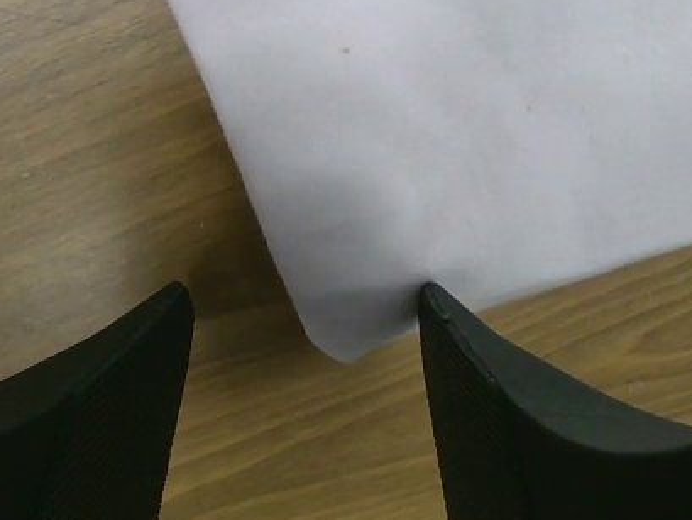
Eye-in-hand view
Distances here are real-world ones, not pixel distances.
Q: What is the distance between the point at (x=467, y=500) and the point at (x=234, y=425), measured point to point?
A: 8.6 centimeters
Q: Tell me the distance between the camera and the point at (x=156, y=210).
A: 14.6 centimeters
Q: The point at (x=552, y=153) is how far from the camera?
A: 15.0 centimeters
Q: How far from the camera would you say the point at (x=576, y=144) is?
A: 15.0 centimeters
